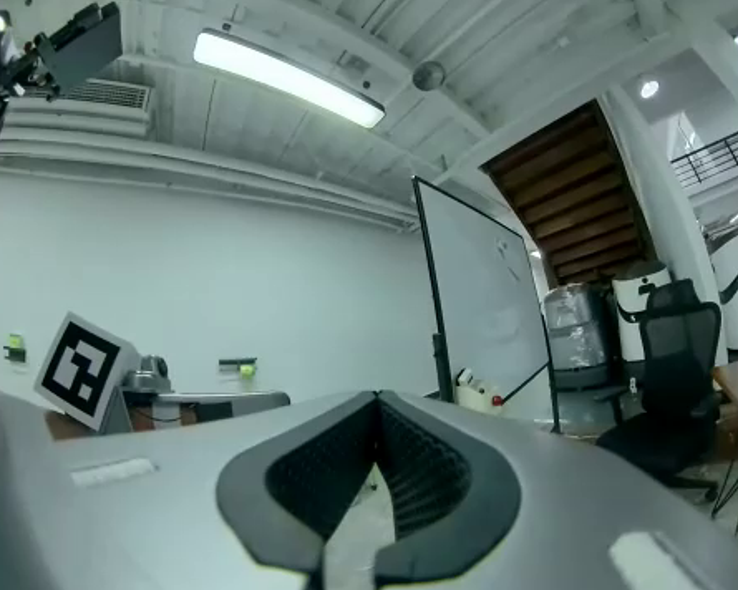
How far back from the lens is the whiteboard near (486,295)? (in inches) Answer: Looks like 38.8 inches.
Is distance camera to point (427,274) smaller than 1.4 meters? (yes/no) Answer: No.
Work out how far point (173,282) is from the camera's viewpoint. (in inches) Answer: About 68.7 inches.
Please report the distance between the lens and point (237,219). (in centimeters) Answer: Point (237,219) sits about 217.4 centimeters away.
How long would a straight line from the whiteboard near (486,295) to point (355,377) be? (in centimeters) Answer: 174.9 centimeters or so.
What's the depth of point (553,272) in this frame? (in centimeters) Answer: Roughly 290.5 centimeters from the viewpoint.
